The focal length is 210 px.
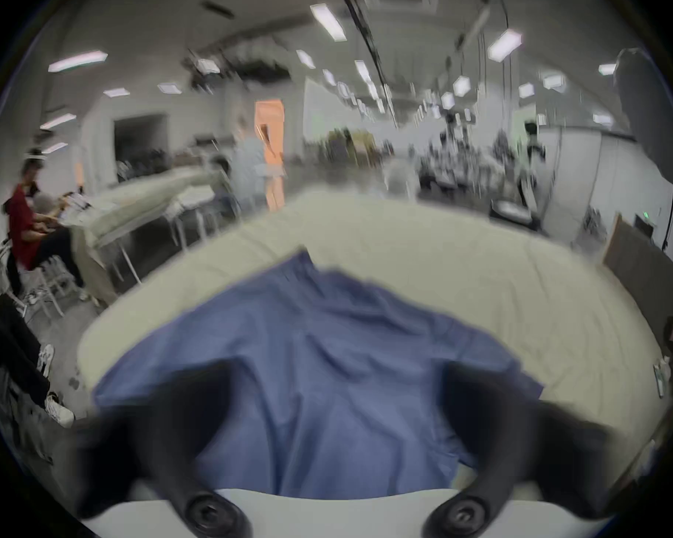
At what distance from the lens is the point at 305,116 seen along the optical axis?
576.7 cm

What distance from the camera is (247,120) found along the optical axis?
19.674ft

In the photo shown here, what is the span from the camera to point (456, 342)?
210 millimetres

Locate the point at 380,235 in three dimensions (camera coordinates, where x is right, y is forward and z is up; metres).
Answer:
(0.123, 0.568, 0.094)

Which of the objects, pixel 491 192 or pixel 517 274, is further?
pixel 491 192

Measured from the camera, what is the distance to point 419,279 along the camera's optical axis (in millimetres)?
396

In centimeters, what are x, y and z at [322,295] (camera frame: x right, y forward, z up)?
(-2.1, 31.0, -4.0)

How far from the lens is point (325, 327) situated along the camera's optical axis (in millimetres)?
260

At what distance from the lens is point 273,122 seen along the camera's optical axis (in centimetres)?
609.6

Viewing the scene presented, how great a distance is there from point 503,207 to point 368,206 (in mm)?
2352

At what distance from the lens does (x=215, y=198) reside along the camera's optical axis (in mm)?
884

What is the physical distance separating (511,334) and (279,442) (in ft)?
1.237

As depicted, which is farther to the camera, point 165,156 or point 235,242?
point 165,156

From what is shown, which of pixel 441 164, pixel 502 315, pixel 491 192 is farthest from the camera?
pixel 491 192

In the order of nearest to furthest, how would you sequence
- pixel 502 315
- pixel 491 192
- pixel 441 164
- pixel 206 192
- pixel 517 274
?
pixel 502 315 → pixel 517 274 → pixel 206 192 → pixel 441 164 → pixel 491 192

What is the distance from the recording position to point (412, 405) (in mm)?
169

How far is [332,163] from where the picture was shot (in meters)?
6.379

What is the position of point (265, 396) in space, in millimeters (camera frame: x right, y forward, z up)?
(-70, 177, -128)

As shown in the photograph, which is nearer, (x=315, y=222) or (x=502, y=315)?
(x=502, y=315)

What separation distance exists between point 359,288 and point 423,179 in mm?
3820

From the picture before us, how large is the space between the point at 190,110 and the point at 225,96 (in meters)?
1.358

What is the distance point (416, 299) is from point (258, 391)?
0.924ft

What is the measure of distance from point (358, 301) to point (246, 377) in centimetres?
18.1
